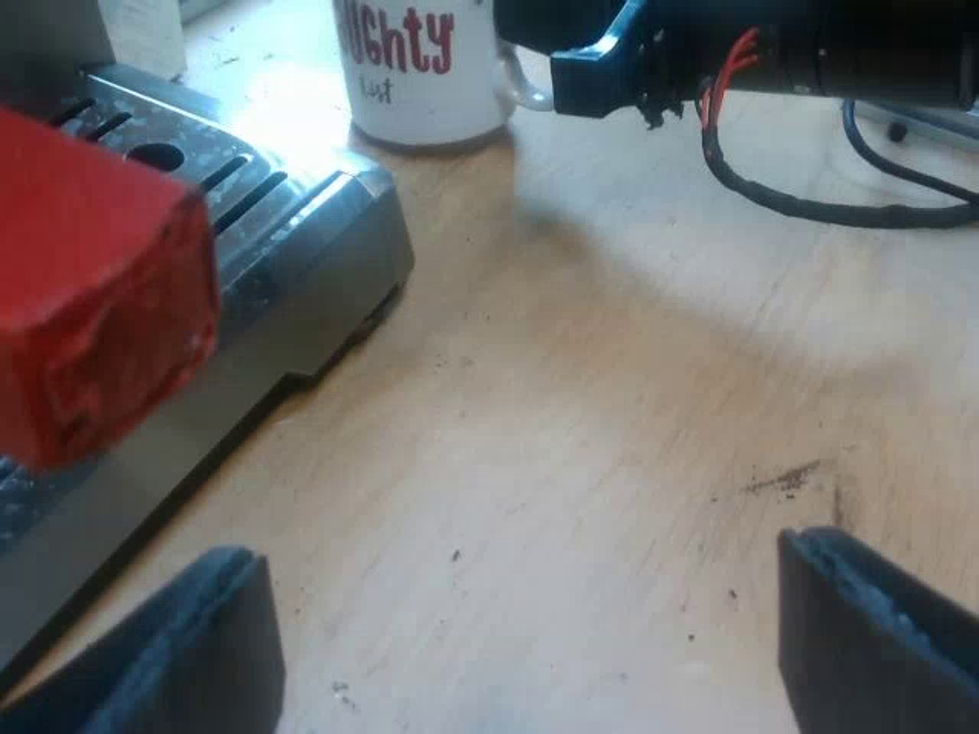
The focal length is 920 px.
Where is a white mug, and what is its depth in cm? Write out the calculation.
Location: (421, 71)
Endpoints: (344, 72), (523, 72)
Size in pixels = 523 - 344 = 179 px
True size: about 7.8 cm
Depth = focal length * true size / size in pixels = 920 * 7.8 / 179 = 40.1 cm
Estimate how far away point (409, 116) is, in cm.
40.9
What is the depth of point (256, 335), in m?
0.274
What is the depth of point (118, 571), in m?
0.261
